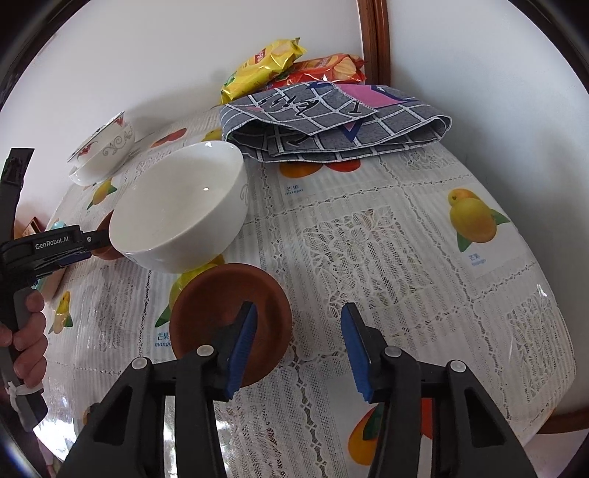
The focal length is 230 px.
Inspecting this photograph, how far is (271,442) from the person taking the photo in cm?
9.7

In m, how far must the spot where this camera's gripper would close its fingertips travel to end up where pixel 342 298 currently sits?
0.03

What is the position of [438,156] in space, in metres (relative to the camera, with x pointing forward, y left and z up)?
(0.215, -0.165, 0.112)

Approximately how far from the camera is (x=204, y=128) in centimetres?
35.1

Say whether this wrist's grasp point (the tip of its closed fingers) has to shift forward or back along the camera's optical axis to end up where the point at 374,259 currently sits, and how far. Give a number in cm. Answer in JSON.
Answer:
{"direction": "forward", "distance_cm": 2.6}

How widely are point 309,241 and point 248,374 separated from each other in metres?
0.11

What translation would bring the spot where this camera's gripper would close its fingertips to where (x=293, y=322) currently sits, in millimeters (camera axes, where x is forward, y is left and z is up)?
(9, 5, -9)

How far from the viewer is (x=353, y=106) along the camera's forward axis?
0.24m

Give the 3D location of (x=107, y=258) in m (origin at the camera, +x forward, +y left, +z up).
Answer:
(0.174, 0.200, -0.008)

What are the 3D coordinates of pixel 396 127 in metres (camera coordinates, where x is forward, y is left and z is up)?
(0.200, -0.104, 0.132)

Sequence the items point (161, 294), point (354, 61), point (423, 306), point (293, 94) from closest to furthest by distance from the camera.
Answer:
point (423, 306) → point (161, 294) → point (293, 94) → point (354, 61)

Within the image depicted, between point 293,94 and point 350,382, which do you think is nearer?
point 350,382

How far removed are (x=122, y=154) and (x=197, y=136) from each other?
0.19 metres

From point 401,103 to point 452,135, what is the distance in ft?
0.65

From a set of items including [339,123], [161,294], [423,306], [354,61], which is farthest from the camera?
[354,61]

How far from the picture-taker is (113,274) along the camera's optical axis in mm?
185

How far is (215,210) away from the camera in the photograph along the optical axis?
0.404 feet

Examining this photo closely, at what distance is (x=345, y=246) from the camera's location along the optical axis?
0.16m

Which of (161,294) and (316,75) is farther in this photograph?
(316,75)

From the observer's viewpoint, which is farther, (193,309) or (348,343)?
(193,309)

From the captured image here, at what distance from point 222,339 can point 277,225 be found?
119 mm

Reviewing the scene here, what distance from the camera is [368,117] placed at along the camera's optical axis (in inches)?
8.97

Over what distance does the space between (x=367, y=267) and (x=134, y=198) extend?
206 millimetres

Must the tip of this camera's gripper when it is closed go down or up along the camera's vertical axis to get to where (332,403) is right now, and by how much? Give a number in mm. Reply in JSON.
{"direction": "down", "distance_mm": 51}

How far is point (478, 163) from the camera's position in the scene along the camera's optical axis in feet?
0.94

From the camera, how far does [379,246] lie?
161mm
